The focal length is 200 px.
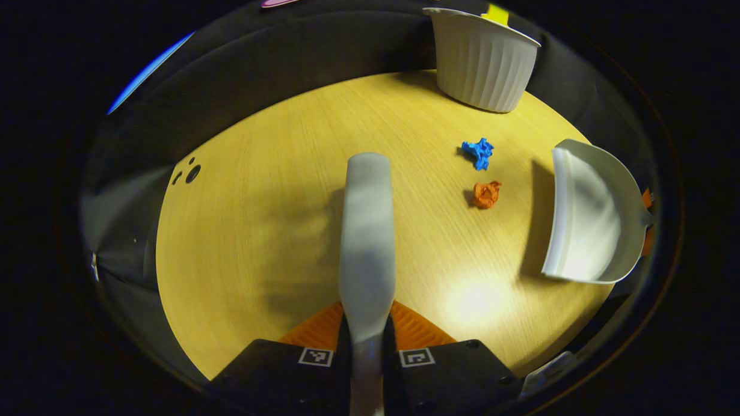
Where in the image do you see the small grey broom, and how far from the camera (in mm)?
[367, 235], 113 mm

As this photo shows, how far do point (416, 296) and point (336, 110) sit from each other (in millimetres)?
357

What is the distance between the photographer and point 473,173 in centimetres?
23.2

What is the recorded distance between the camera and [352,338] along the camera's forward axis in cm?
9.0

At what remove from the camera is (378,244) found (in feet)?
0.365

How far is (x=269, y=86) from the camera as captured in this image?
0.959ft

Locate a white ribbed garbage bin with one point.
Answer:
[482, 57]

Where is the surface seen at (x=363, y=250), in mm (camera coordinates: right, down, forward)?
(-4, 28, 109)

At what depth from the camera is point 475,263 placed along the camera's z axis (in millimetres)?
182

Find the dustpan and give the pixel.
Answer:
(587, 216)

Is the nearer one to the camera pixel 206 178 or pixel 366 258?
pixel 366 258

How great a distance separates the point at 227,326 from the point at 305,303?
146mm

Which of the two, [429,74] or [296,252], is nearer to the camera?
[296,252]

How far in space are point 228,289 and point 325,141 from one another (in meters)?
0.286

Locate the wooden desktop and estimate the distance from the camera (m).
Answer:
(250, 235), 0.218 m

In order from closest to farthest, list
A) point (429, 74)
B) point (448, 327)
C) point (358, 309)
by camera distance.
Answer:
1. point (358, 309)
2. point (448, 327)
3. point (429, 74)

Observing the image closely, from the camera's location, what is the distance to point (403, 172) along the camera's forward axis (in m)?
0.240

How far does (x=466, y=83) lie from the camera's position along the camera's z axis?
0.252 metres

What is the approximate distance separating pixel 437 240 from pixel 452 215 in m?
0.038

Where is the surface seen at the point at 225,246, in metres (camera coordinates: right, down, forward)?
(-0.207, 0.060, 0.215)

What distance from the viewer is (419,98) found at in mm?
322
